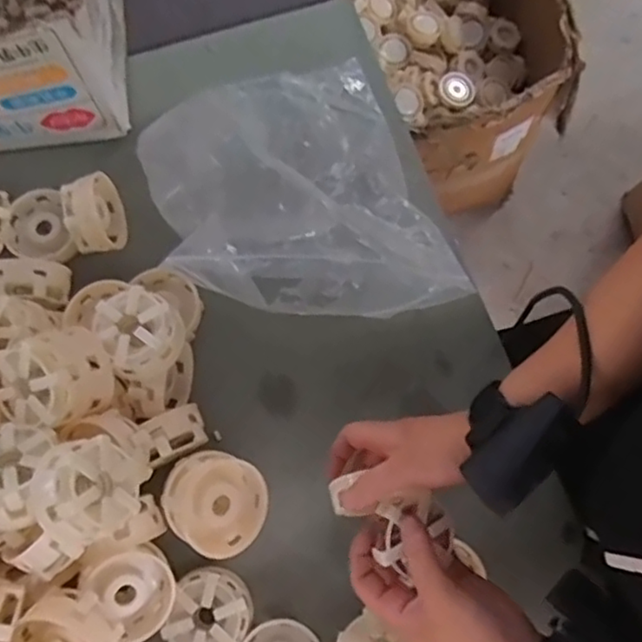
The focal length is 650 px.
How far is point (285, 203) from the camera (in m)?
0.507
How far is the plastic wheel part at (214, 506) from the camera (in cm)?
48.3
